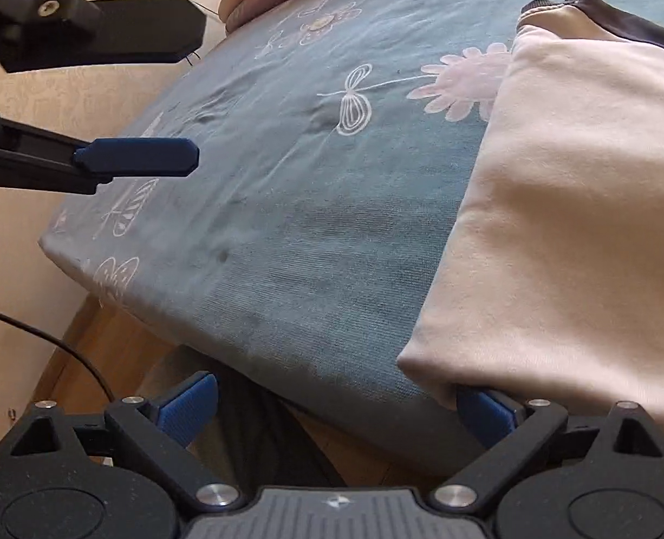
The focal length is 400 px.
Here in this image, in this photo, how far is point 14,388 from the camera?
134.9cm

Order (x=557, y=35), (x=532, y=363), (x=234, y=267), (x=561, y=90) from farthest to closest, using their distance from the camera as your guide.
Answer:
(x=234, y=267)
(x=557, y=35)
(x=561, y=90)
(x=532, y=363)

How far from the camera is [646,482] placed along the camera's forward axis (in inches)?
1.81

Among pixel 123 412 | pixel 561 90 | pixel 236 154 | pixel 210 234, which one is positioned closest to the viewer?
pixel 123 412

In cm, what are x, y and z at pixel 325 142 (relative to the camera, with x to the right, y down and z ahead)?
(-0.6, -11.1, 34.2)

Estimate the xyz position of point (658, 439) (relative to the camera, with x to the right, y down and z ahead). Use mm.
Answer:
(70, 36, 60)

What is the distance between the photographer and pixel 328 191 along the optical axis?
29.7cm

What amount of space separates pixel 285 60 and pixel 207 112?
157 mm

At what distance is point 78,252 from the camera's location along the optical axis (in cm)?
60.0

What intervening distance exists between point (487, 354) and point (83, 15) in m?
0.158

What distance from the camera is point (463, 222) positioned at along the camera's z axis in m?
0.173

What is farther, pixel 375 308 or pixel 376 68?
pixel 376 68

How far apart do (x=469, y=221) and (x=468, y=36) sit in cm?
30.6

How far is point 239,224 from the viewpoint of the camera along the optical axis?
33.9cm

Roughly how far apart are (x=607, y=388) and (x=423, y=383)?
0.235 feet

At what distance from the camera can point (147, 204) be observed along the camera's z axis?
51.5 centimetres

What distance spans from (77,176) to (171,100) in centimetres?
88.3

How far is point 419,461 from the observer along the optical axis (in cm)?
17.1

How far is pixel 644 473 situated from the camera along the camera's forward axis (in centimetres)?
4.8

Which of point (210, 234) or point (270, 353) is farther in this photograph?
point (210, 234)

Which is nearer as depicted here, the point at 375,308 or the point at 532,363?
the point at 532,363

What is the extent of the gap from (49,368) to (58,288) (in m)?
0.380

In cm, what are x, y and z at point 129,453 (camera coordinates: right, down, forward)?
(-4.2, 3.7, 6.9)
